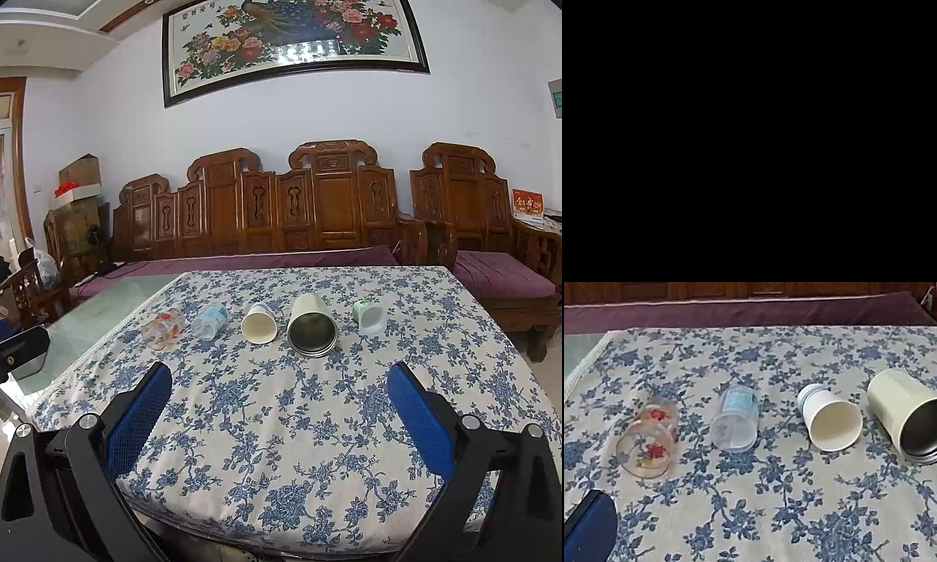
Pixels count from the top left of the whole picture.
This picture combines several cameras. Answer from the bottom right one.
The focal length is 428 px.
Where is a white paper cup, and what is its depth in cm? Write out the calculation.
Location: (830, 418)
Edge pixels: (805, 424), (858, 405)
Apparent size = √((858 - 805)² + (424 - 405)²) = 56 px
Actual size ≈ 7.2 cm
Depth = focal length · actual size / apparent size = 428 · 7.2 / 56 = 55.0 cm
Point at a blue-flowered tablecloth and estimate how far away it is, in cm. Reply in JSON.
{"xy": [788, 559], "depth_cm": 38.0}
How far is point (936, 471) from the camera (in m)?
0.495
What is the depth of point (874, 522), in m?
0.425
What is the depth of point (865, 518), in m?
0.429
